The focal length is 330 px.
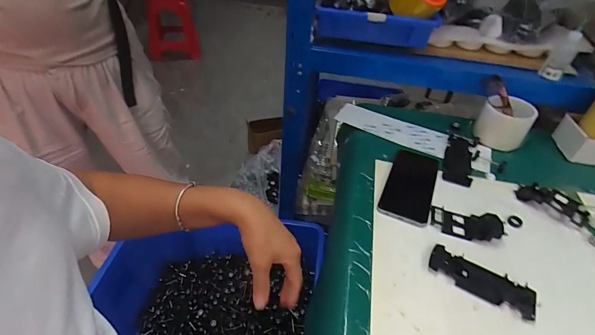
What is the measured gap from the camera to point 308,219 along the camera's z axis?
3.461 ft

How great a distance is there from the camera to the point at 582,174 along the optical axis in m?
0.60

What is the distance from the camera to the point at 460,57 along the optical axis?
700mm

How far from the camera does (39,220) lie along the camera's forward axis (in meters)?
0.23

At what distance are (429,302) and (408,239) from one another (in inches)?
3.40

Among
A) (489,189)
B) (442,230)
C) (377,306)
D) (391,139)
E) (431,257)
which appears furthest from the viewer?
(391,139)

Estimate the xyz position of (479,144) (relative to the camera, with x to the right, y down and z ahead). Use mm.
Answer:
(342, -42, 621)

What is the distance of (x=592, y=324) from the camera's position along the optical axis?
38.5 cm

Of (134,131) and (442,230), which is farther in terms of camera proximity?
(134,131)

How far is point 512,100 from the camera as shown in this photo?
61.9 cm

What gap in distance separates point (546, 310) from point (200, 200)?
1.424 feet

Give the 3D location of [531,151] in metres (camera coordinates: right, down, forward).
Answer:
(0.452, -0.032, 0.638)

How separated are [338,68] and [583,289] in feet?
1.71

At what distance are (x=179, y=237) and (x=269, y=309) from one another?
394 mm

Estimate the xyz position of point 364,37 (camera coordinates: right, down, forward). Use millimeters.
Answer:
(140, -271, 685)

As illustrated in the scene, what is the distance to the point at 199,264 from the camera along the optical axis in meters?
1.18

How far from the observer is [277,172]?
1.34 meters

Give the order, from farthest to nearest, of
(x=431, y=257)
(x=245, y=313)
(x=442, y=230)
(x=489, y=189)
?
(x=245, y=313) → (x=489, y=189) → (x=442, y=230) → (x=431, y=257)

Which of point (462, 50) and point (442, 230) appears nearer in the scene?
point (442, 230)

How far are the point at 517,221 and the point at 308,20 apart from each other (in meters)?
0.46

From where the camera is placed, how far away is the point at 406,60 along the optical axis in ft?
2.22

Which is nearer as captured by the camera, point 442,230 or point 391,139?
point 442,230

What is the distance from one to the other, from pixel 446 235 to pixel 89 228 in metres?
0.44
